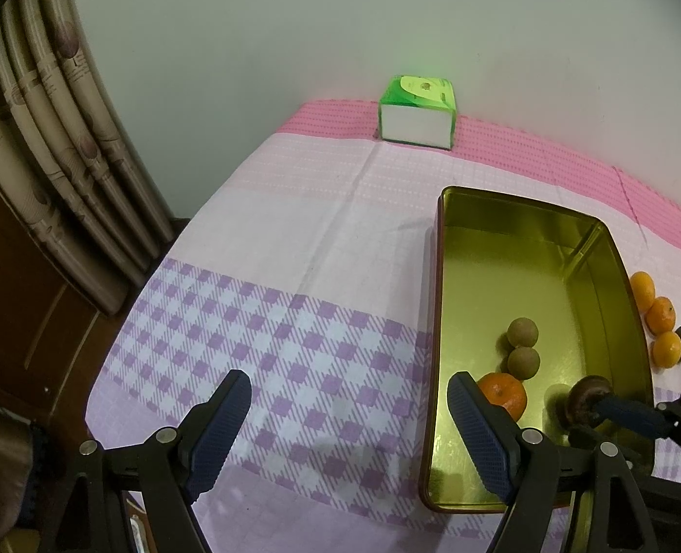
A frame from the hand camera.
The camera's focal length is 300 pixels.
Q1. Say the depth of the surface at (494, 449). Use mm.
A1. about 65 mm

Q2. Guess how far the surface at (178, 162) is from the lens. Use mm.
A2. about 719 mm

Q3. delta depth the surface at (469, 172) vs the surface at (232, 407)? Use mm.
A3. about 223 mm

